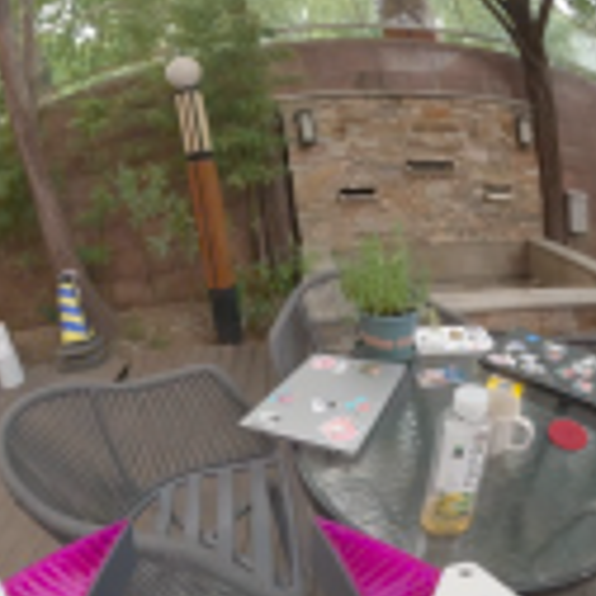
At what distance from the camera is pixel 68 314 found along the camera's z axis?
9.156ft

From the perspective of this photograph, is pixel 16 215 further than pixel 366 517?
Yes

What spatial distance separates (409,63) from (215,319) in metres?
2.96

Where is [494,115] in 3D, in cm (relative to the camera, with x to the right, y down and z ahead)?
(199.6, -183.5, 339.9)

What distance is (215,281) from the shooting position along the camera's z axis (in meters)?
2.71

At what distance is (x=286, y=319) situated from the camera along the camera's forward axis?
1235 mm

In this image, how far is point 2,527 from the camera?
3.738 feet

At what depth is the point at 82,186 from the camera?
9.880 feet

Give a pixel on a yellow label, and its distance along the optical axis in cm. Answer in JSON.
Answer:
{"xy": [451, 508], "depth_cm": 45.6}

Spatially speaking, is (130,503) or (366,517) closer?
(366,517)

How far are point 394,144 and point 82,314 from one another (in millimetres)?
3030

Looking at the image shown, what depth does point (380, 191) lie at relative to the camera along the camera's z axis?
362.3 centimetres

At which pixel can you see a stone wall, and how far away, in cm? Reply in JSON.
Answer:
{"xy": [399, 144], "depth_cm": 350.2}

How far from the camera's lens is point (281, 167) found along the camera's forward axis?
11.176 feet

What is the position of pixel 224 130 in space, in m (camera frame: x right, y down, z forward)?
(-0.499, -1.292, 2.931)

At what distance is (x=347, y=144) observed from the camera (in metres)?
3.50

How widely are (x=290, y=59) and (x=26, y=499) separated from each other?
371.2 centimetres

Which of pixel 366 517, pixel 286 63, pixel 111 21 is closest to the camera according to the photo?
pixel 366 517

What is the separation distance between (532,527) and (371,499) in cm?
25.1

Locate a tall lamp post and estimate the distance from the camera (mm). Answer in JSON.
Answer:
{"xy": [210, 229], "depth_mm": 2633}
